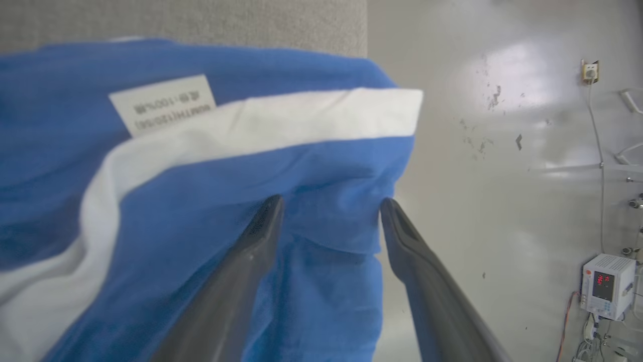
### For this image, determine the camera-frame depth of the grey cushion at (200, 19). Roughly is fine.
~12 cm.

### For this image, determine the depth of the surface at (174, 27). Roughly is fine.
~11 cm.

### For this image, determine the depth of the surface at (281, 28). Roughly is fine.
~15 cm.

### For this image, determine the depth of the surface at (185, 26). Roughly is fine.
~12 cm.

